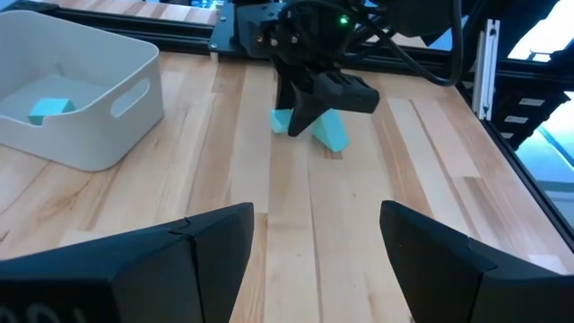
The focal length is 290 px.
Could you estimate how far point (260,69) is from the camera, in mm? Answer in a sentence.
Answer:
The distance from the camera to point (260,69) is 467 millimeters.
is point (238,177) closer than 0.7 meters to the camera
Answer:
Yes.
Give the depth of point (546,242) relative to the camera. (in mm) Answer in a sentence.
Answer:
The distance between the lens and point (546,242) is 308 millimeters.
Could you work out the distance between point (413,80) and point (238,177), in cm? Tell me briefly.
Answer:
Straight-line distance, point (413,80) to point (238,177): 37.1 centimeters.
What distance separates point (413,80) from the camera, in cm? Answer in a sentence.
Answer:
Point (413,80) lies at roughly 50.7 centimeters from the camera.
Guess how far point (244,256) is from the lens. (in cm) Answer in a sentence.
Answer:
The distance between the lens and point (244,256) is 9.3 centimeters.
